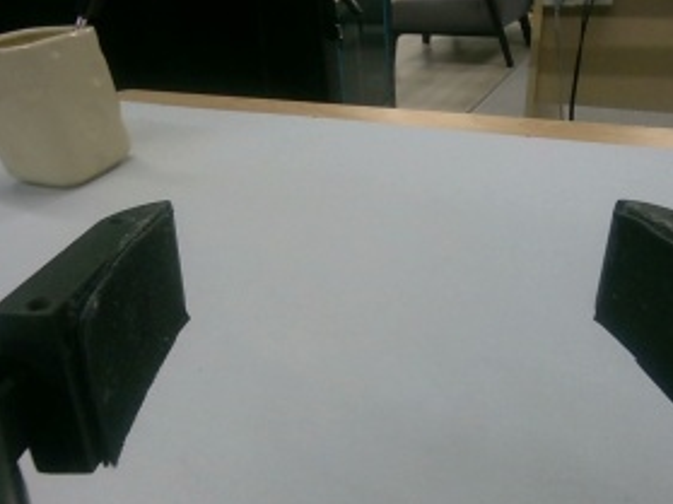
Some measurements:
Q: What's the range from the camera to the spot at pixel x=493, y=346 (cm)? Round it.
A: 22 cm
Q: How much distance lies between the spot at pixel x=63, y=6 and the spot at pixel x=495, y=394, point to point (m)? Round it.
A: 1.50 m
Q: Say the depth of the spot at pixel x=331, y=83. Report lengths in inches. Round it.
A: 66 in
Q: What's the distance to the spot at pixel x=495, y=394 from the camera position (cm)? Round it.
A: 20 cm
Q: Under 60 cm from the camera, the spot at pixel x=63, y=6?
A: no
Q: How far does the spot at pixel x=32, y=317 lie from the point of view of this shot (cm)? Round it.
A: 7 cm
